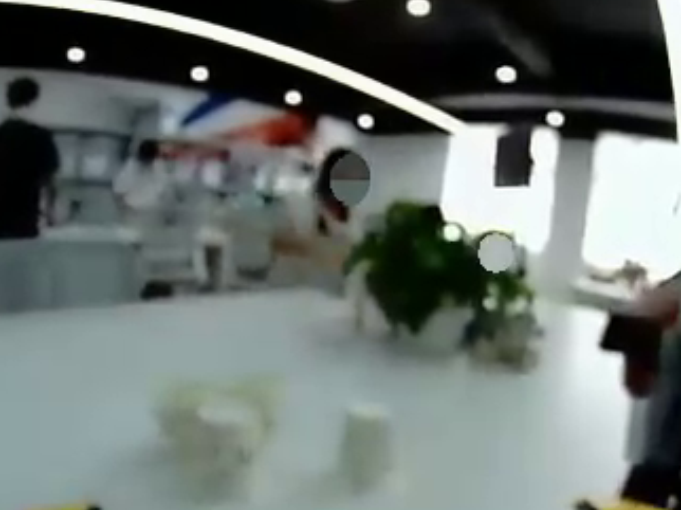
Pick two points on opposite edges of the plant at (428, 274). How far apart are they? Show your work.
Actual size ~ 32.7 cm
Edges: (364, 235), (494, 315)
Apparent size = sqrt((494 - 364)**2 + (315 - 235)**2) = 153 px
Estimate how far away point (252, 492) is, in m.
0.42
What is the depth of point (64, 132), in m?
4.02
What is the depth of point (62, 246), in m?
0.98
